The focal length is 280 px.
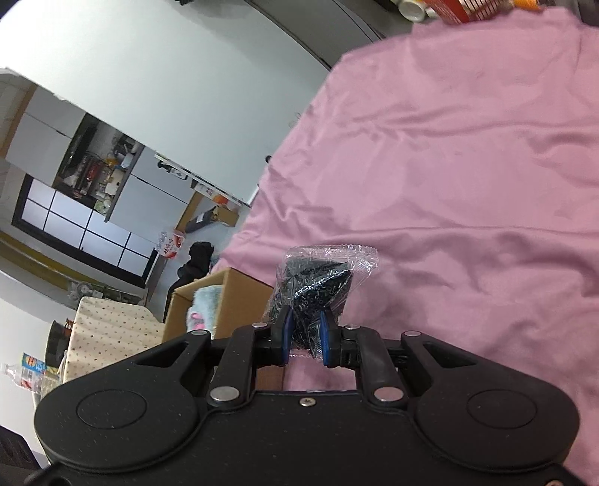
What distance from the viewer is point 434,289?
192mm

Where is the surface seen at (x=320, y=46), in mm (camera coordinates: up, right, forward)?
(1048, 65, 1184)

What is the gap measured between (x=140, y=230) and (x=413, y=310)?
8.417 ft

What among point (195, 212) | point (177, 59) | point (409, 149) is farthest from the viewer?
point (195, 212)

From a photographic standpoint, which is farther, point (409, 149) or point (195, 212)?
point (195, 212)

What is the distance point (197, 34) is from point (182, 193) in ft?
5.121

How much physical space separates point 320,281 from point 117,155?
8.946 ft

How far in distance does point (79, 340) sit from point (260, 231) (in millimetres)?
613

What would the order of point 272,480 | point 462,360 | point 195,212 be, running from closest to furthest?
point 272,480 → point 462,360 → point 195,212

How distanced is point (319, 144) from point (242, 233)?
7.84 inches

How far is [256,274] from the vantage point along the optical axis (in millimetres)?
392

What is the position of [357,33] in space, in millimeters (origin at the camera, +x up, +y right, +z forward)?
(939, 220, 953)

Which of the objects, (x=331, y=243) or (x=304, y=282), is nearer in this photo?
(x=304, y=282)

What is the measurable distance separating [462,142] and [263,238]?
30.1cm

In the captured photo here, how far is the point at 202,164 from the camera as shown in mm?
1240

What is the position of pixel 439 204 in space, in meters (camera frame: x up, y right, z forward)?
(0.036, 0.113, 0.220)

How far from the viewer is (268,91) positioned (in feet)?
4.132

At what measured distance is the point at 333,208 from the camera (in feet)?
1.073

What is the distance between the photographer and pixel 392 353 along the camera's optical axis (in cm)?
8.4

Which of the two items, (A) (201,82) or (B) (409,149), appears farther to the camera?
(A) (201,82)

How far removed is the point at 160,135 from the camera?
108.4 centimetres

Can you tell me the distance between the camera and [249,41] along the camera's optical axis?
3.591 ft

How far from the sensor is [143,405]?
0.045 metres
